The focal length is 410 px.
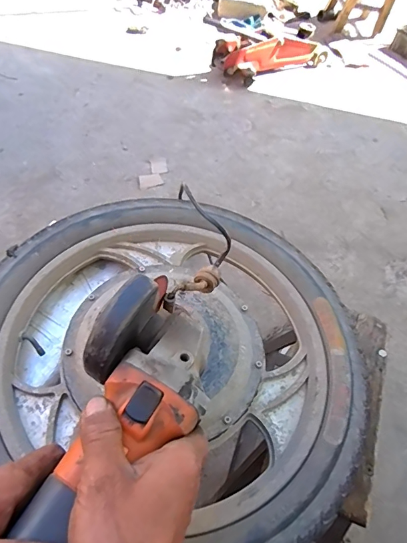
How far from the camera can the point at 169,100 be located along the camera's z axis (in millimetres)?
1204

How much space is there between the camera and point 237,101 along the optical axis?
124.0 centimetres

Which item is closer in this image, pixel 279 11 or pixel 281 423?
pixel 281 423

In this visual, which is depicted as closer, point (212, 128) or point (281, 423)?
point (281, 423)

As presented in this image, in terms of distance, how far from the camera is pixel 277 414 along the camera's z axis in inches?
17.35

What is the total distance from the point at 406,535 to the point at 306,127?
1.000 m

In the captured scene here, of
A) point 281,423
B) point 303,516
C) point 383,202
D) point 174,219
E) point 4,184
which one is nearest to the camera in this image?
point 303,516

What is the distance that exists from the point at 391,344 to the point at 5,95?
1.188 meters

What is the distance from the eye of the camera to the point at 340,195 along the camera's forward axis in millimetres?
1053

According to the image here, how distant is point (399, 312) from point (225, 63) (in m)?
0.882

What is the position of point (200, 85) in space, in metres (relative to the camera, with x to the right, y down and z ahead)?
(-0.010, -0.587, 1.289)

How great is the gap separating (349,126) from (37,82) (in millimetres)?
934

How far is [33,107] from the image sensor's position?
44.31 inches

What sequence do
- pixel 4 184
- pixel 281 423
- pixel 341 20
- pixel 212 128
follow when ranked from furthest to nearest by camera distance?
pixel 341 20, pixel 212 128, pixel 4 184, pixel 281 423

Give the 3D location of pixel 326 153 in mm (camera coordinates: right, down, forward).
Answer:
(338, -324, 1133)

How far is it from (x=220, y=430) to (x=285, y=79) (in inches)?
48.13

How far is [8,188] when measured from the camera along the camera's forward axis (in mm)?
935

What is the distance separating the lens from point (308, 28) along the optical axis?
1322 millimetres

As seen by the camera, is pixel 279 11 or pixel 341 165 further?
pixel 279 11

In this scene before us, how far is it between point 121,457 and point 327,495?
8.97 inches

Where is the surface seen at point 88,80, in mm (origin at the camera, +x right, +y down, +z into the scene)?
(-349, -577, 1226)

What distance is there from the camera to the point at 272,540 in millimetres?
350

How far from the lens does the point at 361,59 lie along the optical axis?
142.5 centimetres
